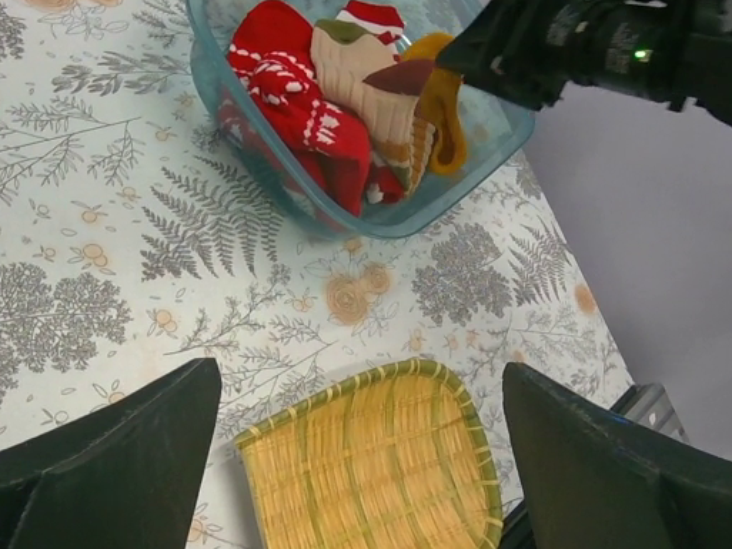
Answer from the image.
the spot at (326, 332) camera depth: 44.0 centimeters.
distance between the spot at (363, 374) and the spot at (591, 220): 45.4 centimeters.
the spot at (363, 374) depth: 40.2 centimeters.
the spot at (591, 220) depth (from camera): 72.0 centimeters.
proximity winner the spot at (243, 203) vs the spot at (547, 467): The spot at (547, 467).
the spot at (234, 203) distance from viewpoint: 43.1 centimeters.
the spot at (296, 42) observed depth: 49.3 centimeters.
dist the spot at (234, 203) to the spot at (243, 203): 0.7 centimeters.
